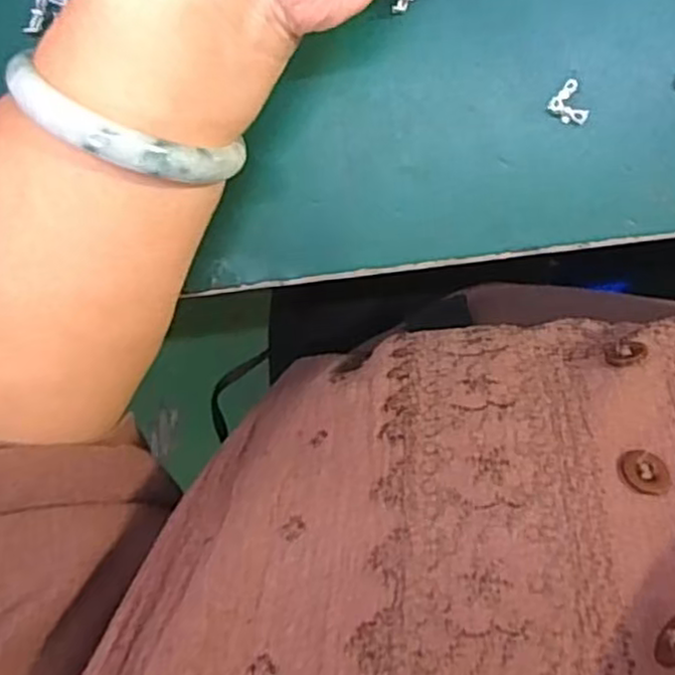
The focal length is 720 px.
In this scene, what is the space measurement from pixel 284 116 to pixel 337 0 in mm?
60

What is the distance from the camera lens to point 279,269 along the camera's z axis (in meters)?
0.260

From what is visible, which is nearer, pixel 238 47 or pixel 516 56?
pixel 238 47

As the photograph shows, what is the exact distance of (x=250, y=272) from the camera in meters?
0.261

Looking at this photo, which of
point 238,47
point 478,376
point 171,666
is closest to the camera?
point 171,666

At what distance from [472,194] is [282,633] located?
148mm

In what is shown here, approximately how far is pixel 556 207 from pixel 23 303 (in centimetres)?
16.8

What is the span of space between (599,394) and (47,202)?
0.531 feet

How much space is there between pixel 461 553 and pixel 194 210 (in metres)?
0.128

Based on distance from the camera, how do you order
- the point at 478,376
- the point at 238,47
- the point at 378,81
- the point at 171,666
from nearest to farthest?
the point at 171,666 < the point at 238,47 < the point at 478,376 < the point at 378,81

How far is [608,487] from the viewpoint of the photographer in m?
0.186

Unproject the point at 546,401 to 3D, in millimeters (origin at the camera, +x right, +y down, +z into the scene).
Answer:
(59, 18, 201)

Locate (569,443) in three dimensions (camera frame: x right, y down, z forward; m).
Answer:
(0.062, 0.028, 0.190)

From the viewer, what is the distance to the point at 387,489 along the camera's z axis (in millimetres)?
189

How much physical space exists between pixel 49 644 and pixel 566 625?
0.131 meters

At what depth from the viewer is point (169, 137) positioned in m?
0.197

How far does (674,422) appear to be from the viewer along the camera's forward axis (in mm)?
199

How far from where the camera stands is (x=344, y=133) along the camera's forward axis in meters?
0.244

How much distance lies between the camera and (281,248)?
25.8 centimetres

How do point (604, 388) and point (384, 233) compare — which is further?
point (384, 233)

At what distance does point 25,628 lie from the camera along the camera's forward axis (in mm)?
195

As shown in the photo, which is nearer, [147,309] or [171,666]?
[171,666]

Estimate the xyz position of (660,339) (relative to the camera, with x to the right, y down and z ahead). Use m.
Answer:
(0.100, 0.001, 0.217)
